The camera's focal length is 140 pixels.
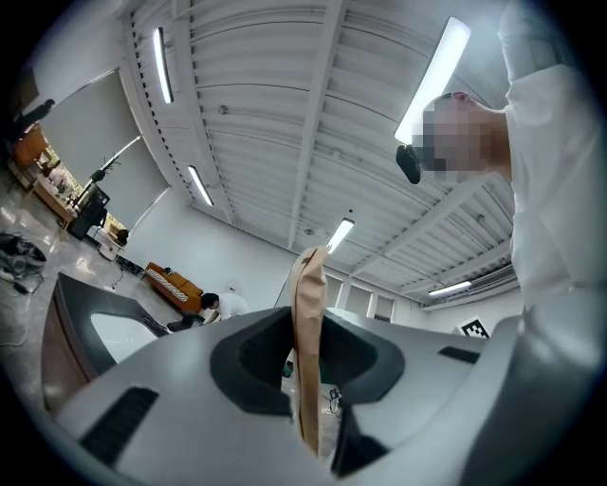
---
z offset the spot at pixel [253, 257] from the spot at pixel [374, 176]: 2.15 m
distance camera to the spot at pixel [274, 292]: 3.50 m
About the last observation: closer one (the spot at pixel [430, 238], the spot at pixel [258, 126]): the spot at pixel [258, 126]
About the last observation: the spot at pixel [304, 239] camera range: 3.64 m
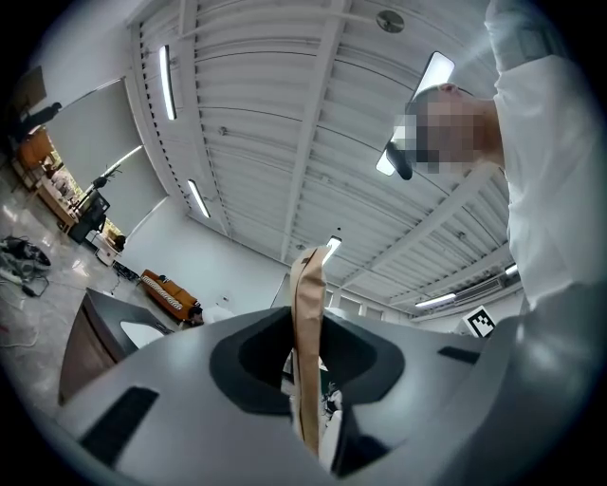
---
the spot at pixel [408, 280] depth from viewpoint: 2.96 m
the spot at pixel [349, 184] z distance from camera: 1.79 m
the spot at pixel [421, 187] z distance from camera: 1.42 m
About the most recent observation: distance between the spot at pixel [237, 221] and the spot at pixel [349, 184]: 2.99 m
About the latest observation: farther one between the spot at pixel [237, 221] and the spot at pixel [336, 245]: the spot at pixel [237, 221]
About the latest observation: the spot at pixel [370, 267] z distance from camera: 2.92 m
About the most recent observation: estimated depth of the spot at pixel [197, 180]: 2.82 m
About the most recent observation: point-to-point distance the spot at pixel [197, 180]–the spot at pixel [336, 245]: 3.52 m
